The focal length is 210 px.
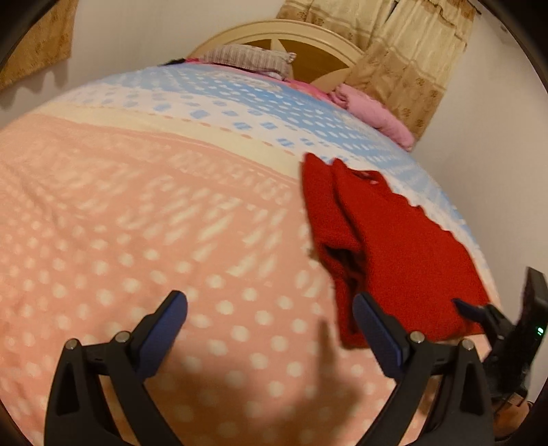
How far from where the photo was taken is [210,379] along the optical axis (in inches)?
3.39

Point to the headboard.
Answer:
[294,37]

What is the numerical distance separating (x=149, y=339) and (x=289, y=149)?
11.51 inches

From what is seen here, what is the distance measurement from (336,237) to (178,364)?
137mm

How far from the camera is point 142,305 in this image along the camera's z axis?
9.8cm

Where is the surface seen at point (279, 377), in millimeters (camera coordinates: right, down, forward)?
(7, 79, 98)

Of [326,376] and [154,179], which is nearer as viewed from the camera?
[326,376]

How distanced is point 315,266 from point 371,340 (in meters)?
0.084

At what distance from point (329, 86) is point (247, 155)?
154.1cm

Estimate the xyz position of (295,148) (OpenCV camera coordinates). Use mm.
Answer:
(42, -133, 302)

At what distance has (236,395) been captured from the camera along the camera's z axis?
0.084m

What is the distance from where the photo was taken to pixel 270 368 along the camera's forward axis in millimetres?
100

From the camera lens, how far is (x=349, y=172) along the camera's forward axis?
26.3 centimetres

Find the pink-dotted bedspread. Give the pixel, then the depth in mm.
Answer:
(136, 223), 133 mm

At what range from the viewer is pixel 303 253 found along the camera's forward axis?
0.551 ft

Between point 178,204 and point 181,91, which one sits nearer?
point 178,204

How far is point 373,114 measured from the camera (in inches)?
37.98

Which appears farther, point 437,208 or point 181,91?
point 437,208

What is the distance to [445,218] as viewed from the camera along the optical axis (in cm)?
44.4
